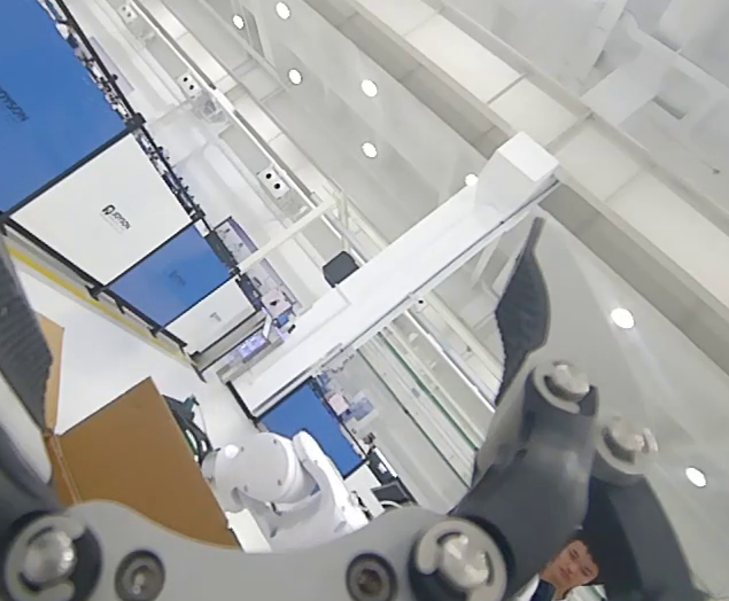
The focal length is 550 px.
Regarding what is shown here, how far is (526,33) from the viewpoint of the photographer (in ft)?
17.72

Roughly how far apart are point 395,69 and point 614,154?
2.34 m

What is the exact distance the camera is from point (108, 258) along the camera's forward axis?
150.00 inches

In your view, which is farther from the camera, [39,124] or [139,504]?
[39,124]

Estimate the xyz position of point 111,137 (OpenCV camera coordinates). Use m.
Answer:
(-1.446, -0.929, 2.906)

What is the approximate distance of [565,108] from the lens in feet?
18.11

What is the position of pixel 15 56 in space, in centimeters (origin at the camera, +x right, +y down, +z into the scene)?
(-158.2, -109.4, 212.0)

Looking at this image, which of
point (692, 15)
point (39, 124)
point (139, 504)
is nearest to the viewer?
point (139, 504)

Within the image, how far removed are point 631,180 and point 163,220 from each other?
13.541ft

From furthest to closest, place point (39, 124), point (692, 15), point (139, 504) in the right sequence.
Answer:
point (692, 15) → point (39, 124) → point (139, 504)

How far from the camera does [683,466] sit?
6530 mm

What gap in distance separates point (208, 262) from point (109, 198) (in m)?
1.45

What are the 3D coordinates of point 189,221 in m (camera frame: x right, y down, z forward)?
(-1.305, -0.578, 4.037)

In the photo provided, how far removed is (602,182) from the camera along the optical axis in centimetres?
530.0

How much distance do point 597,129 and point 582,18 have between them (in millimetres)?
1047

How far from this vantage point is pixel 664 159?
16.769ft

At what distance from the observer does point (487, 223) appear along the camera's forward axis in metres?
5.97

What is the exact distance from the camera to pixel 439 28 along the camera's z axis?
18.455ft

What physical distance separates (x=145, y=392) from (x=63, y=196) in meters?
2.98

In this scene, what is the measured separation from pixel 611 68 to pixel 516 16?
3.271ft

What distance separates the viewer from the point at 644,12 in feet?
14.94

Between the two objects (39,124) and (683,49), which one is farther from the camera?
(683,49)
